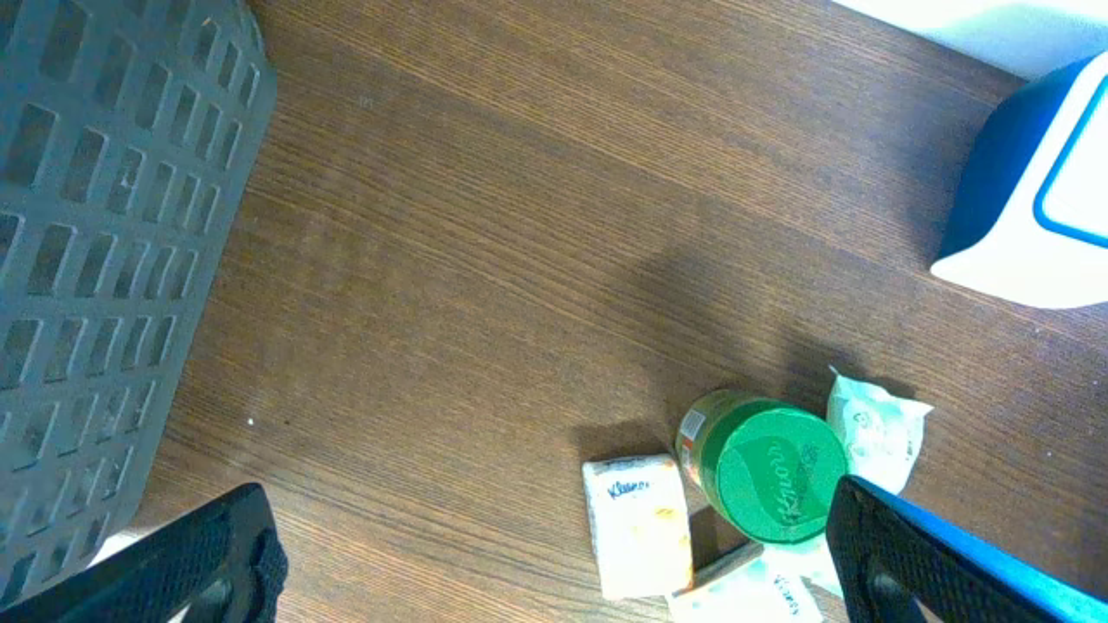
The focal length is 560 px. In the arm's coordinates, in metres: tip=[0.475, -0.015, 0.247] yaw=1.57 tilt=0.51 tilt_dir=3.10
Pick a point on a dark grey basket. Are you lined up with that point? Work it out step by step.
Dark grey basket: at (141, 83)
Spot straight below the gripper: (543, 390)
Offset right in the picture: about -0.166 m
Offset up in the picture: about 0.132 m
Picture right, in the arm's axes = (cos(yaw), sin(yaw)) = (cos(1.57), sin(1.57)) = (0.001, 1.000)
Picture up, in the arm's axes = (-sin(yaw), cos(yaw)) = (-1.000, 0.001)
Move = offset right * picture right + offset up * picture up = -0.166 * (0.001, 1.000) + 0.132 * (-1.000, 0.001) = (-0.132, -0.166) m
Goal = tip + move = (0.475, -0.015) + (-0.132, -0.166) = (0.343, -0.181) m
Length of the move = sqrt((-0.132)^2 + (-0.166)^2) = 0.212 m
Lined up (within 0.02 m)? 0.212 >= 0.02, so no
